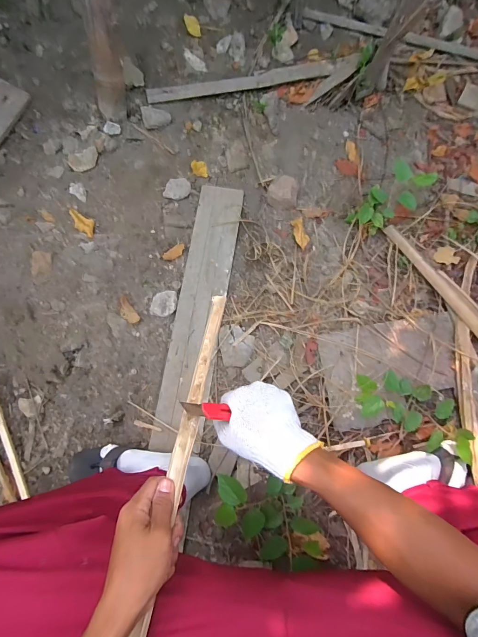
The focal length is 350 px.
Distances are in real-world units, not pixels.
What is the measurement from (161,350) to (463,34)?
3.973 feet

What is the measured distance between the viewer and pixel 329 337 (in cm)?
79.3

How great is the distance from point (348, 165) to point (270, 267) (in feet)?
1.152

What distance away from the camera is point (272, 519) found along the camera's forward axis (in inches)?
25.60

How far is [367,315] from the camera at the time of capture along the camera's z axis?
2.667 ft

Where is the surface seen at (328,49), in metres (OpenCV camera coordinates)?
(0.238, -0.732, 0.987)

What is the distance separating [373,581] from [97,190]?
0.923 m

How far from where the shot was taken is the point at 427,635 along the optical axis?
0.373 metres

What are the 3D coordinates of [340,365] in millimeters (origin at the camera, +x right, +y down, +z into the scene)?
(222, 106, 787)

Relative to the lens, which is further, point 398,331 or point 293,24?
point 293,24

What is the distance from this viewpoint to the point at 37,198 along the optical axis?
81.2 centimetres

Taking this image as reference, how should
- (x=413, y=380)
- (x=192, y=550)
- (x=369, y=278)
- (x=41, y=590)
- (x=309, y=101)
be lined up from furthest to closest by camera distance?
(x=309, y=101), (x=369, y=278), (x=413, y=380), (x=192, y=550), (x=41, y=590)

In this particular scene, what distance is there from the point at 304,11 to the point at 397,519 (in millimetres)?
1207

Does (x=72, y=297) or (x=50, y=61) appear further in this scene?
(x=50, y=61)

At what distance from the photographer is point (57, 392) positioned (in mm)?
748

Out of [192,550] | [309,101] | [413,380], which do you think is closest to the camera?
[192,550]

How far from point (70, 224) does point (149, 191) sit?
0.210 metres

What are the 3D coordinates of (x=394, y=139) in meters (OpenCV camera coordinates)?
(0.414, -0.479, 0.979)

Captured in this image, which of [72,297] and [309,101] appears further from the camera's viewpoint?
[309,101]

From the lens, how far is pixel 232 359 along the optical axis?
783mm

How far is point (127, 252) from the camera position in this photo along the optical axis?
32.59 inches

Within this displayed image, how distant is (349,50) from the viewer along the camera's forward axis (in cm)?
96.6

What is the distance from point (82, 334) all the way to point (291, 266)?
1.693ft
